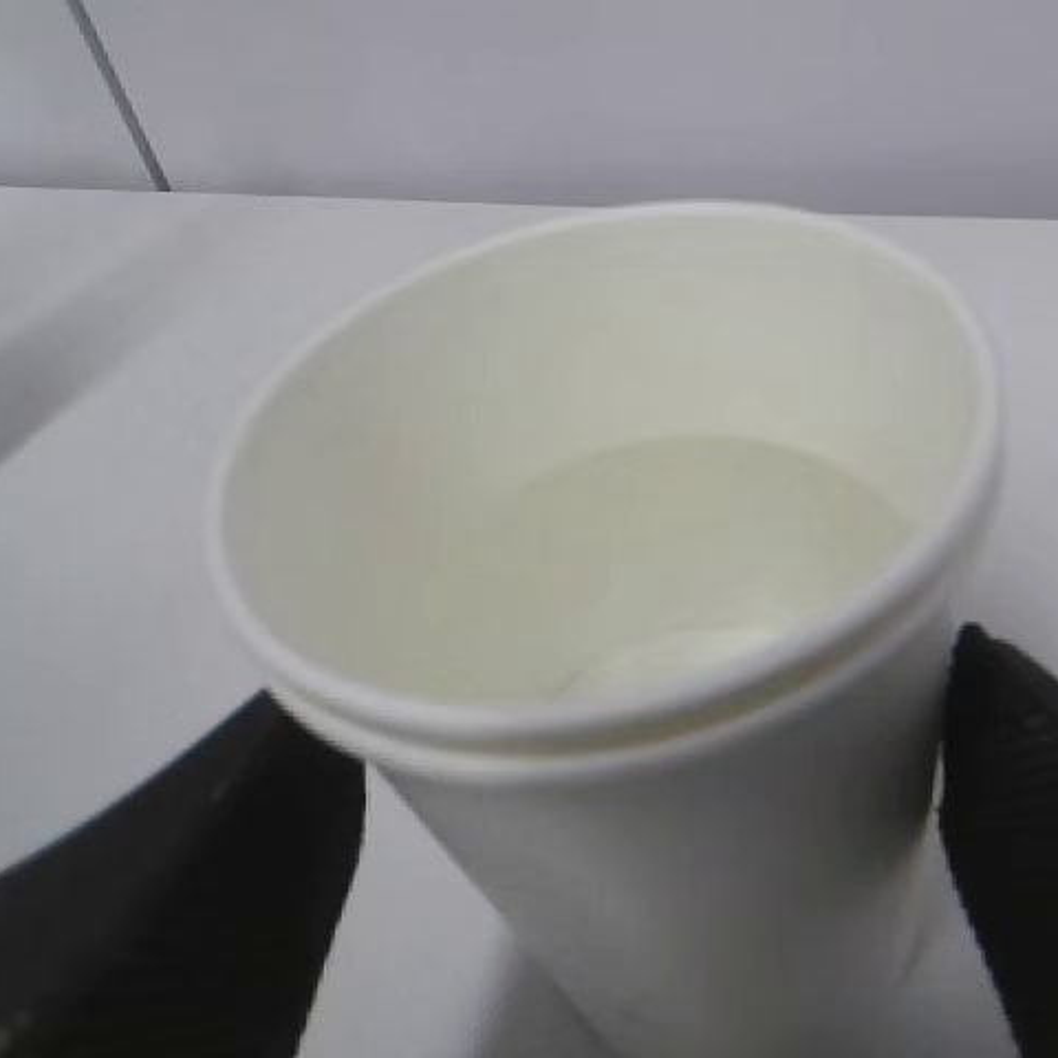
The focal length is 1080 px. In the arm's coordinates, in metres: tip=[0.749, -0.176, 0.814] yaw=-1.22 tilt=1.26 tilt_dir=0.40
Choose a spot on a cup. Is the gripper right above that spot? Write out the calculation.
Cup: pixel (618, 640)
Going straight down, the gripper lands at: (707, 923)
Gap right in the picture ≈ -0.009 m
Gap up in the picture ≈ 0.032 m
Picture right, in the arm's axes = (cos(yaw), sin(yaw)) = (cos(-1.22), sin(-1.22)) = (0.344, -0.939)
Picture up, in the arm's axes = (-sin(yaw), cos(yaw)) = (0.939, 0.344)
Move = gap right × picture right + gap up × picture up = -0.009 × (0.344, -0.939) + 0.032 × (0.939, 0.344) = (0.027, 0.019) m
Target = tip + move = (0.749, -0.176) + (0.027, 0.019) = (0.776, -0.157) m
Length of the move = √(0.027² + 0.019²) = 0.033 m
Lined up (within 0.02 m)? 0.033 ≥ 0.02, so no
